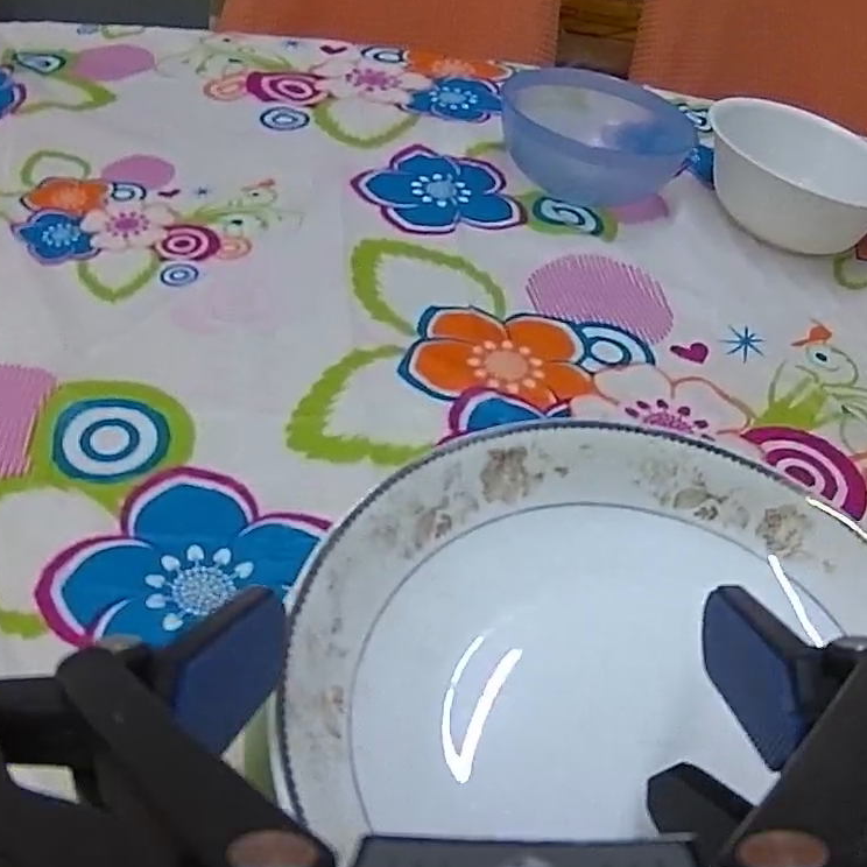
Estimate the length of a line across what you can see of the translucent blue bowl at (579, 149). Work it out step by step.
Physical size ≈ 8.6 cm
Edges: (503, 117), (683, 162)
Size in pixels = √((683 - 503)² + (162 - 117)²) = 186 px
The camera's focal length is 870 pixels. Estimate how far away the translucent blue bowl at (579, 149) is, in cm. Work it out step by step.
Distance = focal length × physical size / size in pixels = 870 × 8.6 / 186 = 40.2 cm
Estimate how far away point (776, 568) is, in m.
0.244
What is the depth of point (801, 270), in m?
0.427
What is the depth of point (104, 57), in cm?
45.1
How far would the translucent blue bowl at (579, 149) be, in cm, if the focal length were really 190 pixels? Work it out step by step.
Distance = focal length × physical size / size in pixels = 190 × 8.6 / 186 = 8.8 cm
